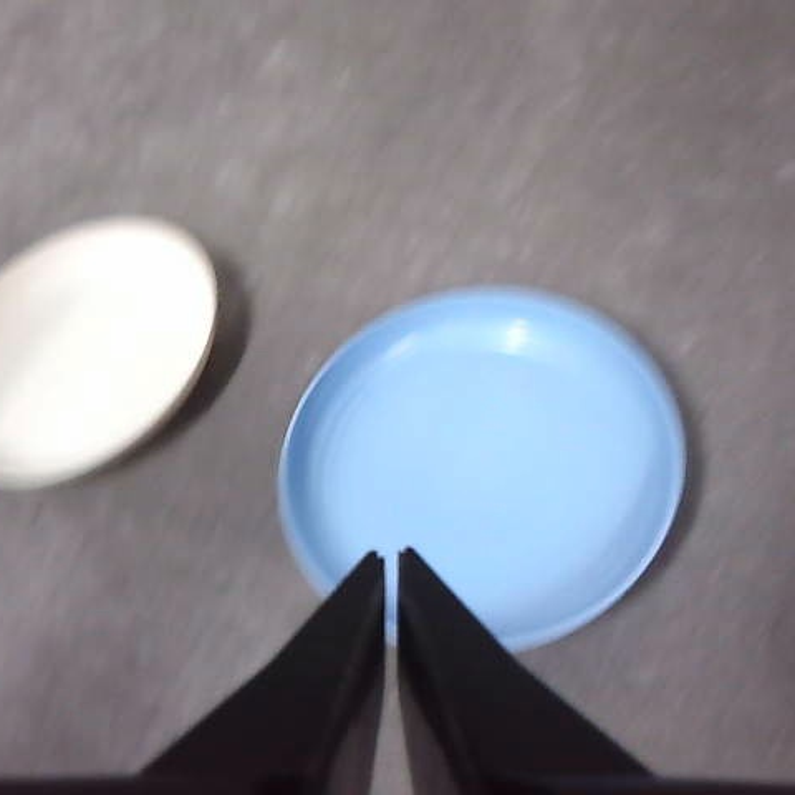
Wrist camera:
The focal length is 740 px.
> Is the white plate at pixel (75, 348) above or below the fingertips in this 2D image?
Above
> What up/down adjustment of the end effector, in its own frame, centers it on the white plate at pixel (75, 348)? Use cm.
8.0 centimeters down
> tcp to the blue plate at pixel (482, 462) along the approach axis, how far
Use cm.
Approx. 24.8 centimeters
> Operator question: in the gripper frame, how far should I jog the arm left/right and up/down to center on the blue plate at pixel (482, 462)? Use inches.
2.0 inches to the right / 4.0 inches down
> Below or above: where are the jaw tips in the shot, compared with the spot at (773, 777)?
Above
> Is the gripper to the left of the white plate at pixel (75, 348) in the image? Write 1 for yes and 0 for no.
0
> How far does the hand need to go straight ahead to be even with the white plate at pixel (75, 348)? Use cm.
Approx. 37.5 centimeters
